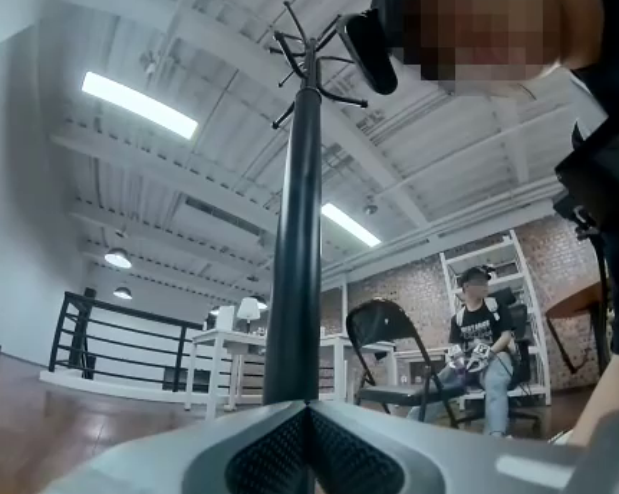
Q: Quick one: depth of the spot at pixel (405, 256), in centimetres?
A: 382.7 cm from the camera.
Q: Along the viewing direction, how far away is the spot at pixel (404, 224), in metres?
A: It's 3.831 m away.
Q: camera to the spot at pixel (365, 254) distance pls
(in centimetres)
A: Approximately 410.2 cm.
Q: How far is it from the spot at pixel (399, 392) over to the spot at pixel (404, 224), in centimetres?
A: Best guess: 349.7 cm.
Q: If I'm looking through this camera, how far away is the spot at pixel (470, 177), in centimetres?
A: 278.9 cm from the camera.
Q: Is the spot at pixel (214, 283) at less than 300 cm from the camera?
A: no
